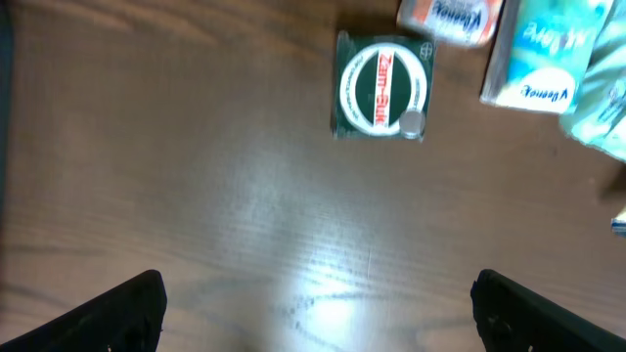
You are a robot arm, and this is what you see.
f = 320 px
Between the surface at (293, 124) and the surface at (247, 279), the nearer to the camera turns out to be the surface at (293, 124).
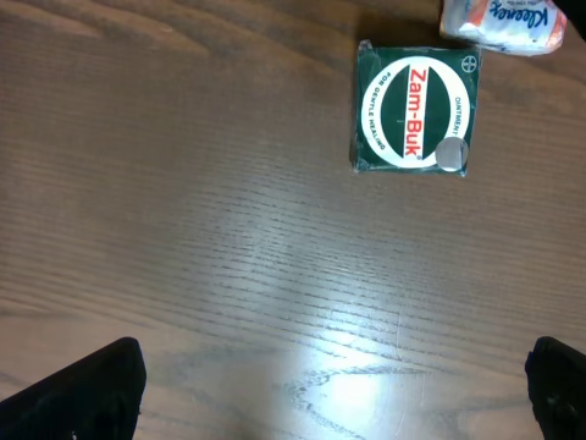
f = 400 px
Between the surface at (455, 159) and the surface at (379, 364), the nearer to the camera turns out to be the surface at (455, 159).
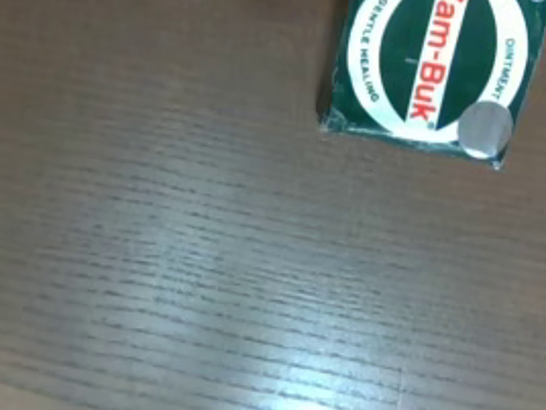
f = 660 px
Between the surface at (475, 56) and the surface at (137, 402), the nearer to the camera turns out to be the surface at (475, 56).
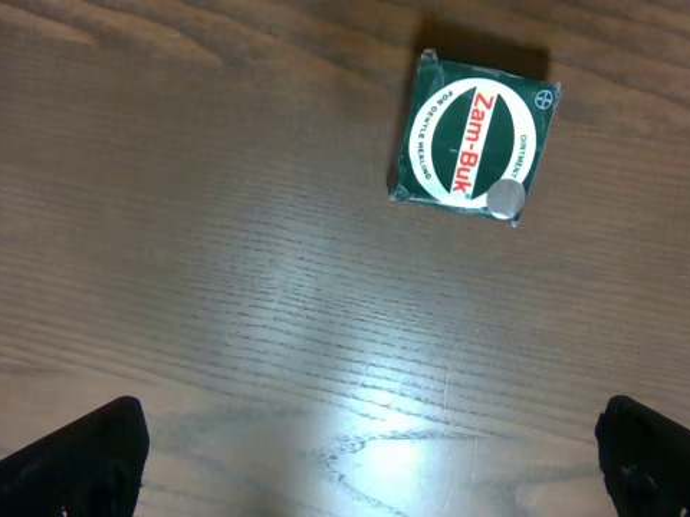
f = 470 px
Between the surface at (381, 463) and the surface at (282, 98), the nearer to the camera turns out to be the surface at (282, 98).
